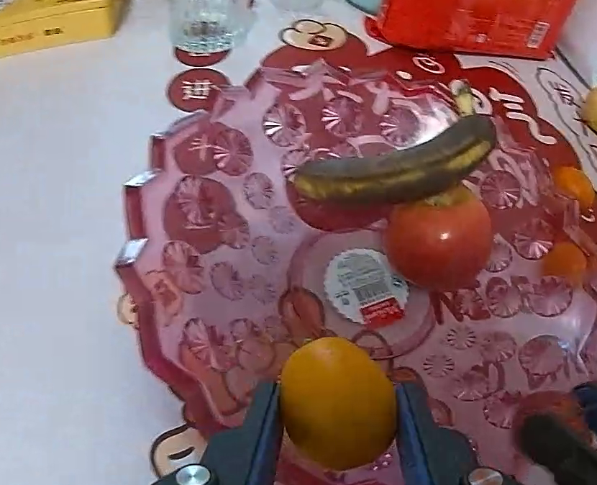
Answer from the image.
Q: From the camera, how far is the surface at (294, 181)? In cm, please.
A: Somewhere near 27.2 centimetres.
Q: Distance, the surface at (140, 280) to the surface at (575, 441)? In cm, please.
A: ~18.3 centimetres
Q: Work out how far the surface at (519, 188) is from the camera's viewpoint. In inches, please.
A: Around 10.9 inches.
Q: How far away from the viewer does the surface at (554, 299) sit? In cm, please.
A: Looks like 23.6 centimetres.
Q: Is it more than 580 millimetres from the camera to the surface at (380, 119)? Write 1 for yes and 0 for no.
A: 0
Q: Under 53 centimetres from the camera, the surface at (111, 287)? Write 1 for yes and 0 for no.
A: 1
